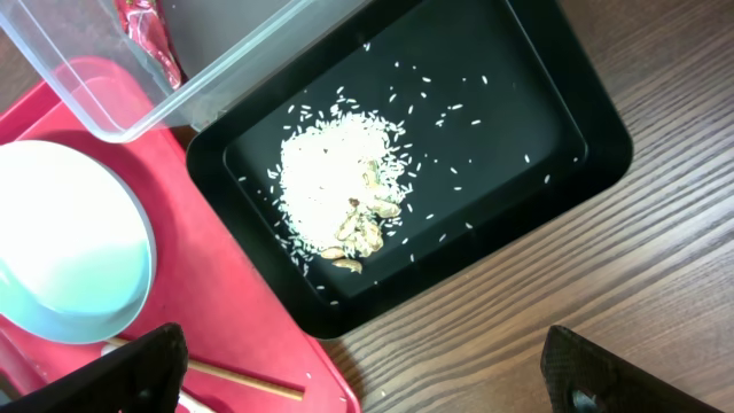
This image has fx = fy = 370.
How far ahead of the fingertips, in the direction they point, is the black tray at column 502, row 40?

22.1 centimetres.

How far is the black tray at column 502, row 40 laterally from where the fingertips are?

9.9 centimetres to the right.

How much up-down offset separates the black tray at column 502, row 40 from the TCP's approach line in the tool frame?

6.9 centimetres up.

